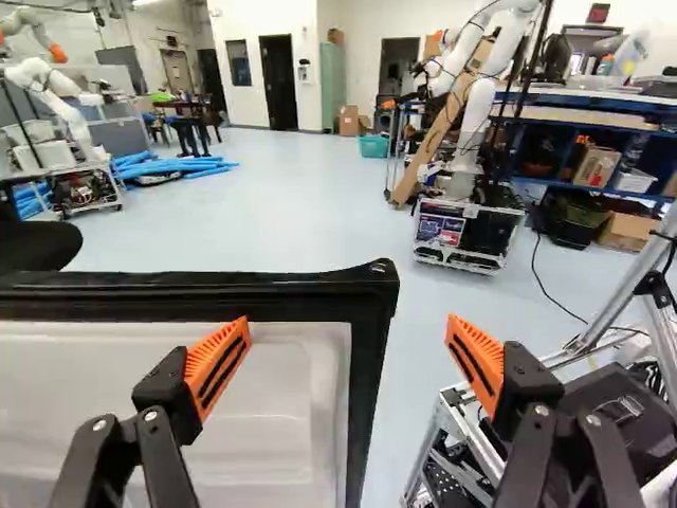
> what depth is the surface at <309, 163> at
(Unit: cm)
391.5
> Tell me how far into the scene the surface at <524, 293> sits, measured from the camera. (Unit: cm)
144.2
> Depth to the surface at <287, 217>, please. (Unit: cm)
228.5
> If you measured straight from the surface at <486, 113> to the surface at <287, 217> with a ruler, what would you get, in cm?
165.3
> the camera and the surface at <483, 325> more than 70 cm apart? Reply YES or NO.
YES
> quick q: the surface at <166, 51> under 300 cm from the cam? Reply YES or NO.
NO
